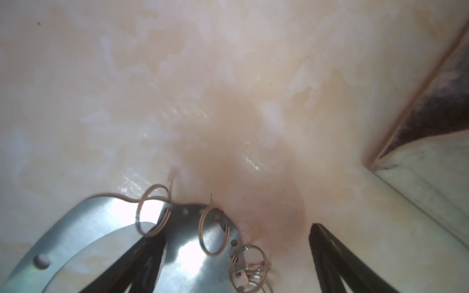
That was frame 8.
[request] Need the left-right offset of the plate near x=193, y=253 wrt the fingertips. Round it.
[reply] 1 in left
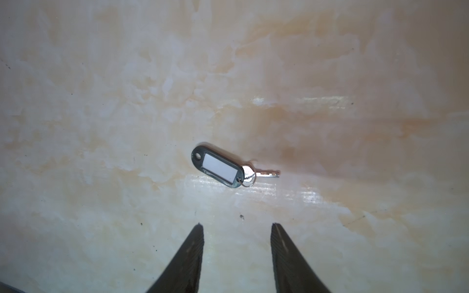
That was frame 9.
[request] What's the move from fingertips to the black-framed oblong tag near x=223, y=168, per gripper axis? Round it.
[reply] 0 in left, 0 in up, 2 in forward
